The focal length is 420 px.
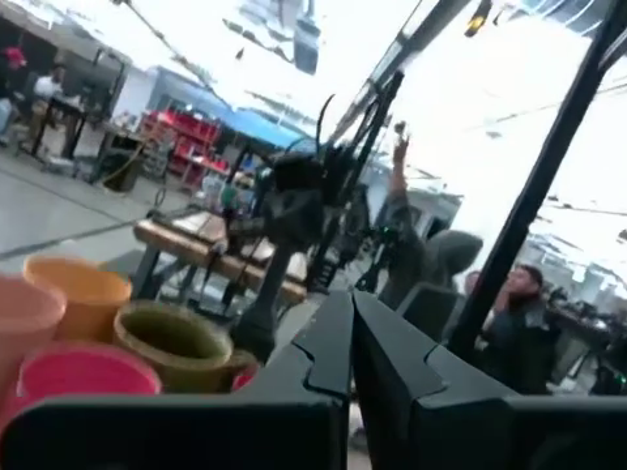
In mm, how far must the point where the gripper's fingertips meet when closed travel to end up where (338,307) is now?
19

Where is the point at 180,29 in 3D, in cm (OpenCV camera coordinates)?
(-159.4, -247.5, 509.7)

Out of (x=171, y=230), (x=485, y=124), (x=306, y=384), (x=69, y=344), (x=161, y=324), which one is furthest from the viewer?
(x=485, y=124)

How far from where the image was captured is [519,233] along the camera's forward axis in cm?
75.6

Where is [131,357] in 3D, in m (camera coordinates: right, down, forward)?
(-0.138, 0.092, 0.319)

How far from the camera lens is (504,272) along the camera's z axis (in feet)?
2.509

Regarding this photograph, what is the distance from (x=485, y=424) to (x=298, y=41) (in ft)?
17.223

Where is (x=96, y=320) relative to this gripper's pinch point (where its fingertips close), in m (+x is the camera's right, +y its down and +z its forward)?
(-0.187, 0.049, 0.232)

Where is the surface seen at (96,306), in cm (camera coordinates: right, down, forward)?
(-17.4, 5.7, 33.9)

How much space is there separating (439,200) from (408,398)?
15.810 ft

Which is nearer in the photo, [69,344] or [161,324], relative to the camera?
[69,344]

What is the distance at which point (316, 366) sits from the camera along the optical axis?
2.58 inches

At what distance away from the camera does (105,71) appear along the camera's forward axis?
5223mm

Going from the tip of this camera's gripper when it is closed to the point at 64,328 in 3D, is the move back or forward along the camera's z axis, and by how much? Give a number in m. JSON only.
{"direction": "forward", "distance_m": 0.221}

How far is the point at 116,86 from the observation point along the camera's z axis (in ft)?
17.325

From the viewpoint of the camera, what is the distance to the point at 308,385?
0.060 m

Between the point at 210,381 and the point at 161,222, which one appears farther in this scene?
the point at 161,222

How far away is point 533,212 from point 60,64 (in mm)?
6006

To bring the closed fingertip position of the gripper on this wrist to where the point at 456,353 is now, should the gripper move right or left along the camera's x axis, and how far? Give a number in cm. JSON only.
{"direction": "right", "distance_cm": 25.7}

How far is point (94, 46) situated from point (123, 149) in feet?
4.135

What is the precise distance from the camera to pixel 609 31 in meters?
0.720

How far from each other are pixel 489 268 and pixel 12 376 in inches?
28.37

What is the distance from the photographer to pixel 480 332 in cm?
78.4

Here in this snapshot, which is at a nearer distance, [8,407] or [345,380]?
[345,380]

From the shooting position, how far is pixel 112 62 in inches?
205.01

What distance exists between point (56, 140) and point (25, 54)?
3.356 feet

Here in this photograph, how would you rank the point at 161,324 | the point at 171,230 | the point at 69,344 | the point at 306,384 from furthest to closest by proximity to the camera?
the point at 171,230, the point at 161,324, the point at 69,344, the point at 306,384
